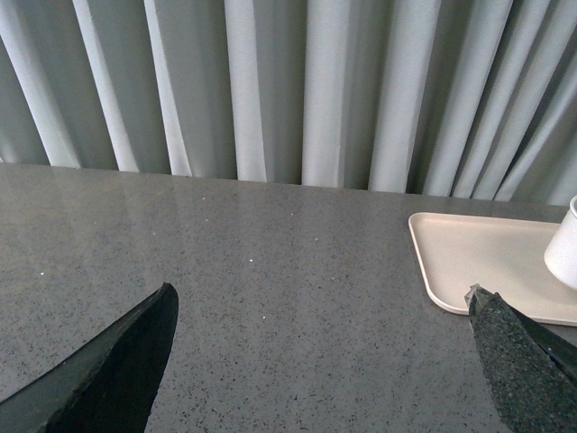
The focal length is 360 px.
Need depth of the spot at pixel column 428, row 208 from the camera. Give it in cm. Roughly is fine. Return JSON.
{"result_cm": 63}
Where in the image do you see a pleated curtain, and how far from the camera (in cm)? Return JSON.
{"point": [271, 90], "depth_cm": 61}
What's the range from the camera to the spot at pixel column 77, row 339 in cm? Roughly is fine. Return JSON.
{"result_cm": 38}
